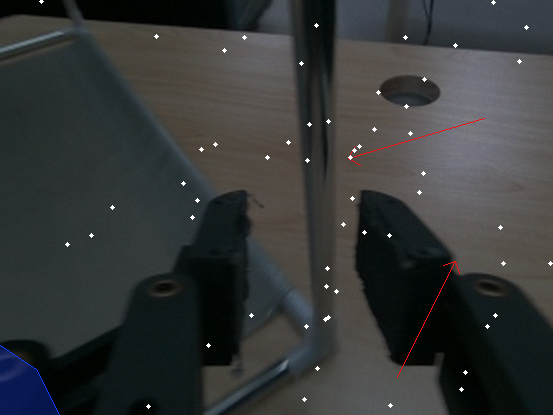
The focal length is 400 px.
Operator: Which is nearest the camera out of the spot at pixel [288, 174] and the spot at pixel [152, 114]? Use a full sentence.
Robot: Between the spot at pixel [288, 174] and the spot at pixel [152, 114], the one that comes first in depth is the spot at pixel [288, 174].
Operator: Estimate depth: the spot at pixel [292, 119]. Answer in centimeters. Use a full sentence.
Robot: From the look of it, the spot at pixel [292, 119] is 32.2 cm from the camera.
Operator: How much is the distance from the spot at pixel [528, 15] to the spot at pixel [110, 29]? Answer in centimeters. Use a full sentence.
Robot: The distance from the spot at pixel [528, 15] to the spot at pixel [110, 29] is 206.8 cm.
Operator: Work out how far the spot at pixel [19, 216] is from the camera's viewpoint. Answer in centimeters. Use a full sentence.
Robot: The camera depth at the spot at pixel [19, 216] is 26.9 cm.
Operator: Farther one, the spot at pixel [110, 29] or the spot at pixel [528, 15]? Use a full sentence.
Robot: As for the spot at pixel [110, 29] and the spot at pixel [528, 15], the farther away is the spot at pixel [528, 15].
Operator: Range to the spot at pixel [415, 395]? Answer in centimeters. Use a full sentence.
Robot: The distance between the lens and the spot at pixel [415, 395] is 17.6 cm.
